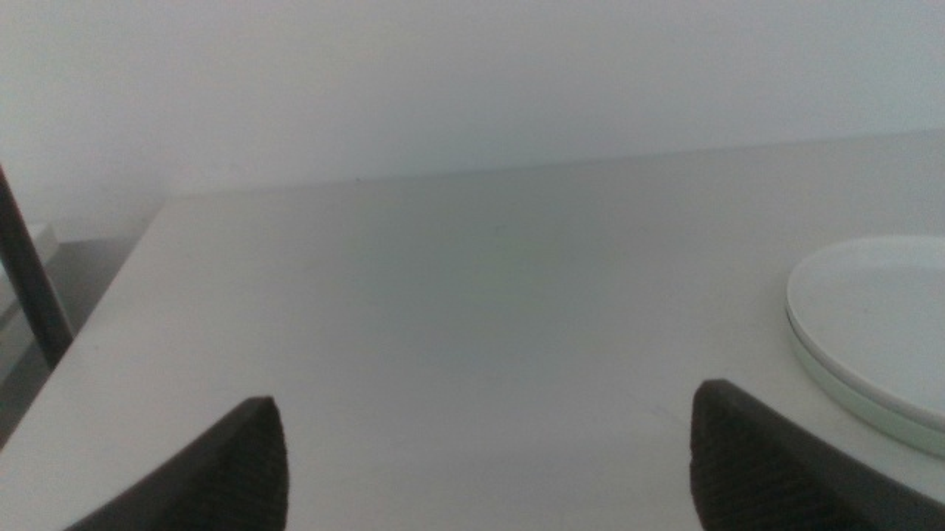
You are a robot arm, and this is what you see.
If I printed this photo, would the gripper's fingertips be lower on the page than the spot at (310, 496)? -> No
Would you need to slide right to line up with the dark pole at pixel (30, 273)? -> No
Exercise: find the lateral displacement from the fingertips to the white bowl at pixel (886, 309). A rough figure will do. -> Right: 26 centimeters
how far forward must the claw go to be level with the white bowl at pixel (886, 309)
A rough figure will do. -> 28 centimeters
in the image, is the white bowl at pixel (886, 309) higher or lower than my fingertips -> Higher
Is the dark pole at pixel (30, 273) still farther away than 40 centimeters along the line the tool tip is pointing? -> No
